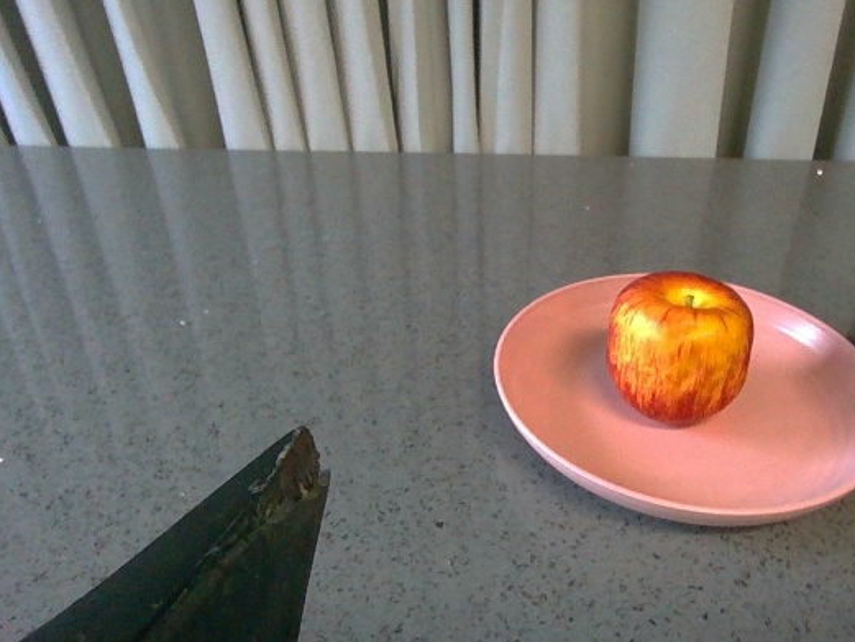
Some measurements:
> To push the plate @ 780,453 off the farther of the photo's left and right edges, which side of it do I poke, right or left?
Right.
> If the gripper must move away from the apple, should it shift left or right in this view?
Left.
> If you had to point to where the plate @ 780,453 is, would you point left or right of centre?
Right.
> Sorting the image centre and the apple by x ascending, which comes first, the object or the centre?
The centre.
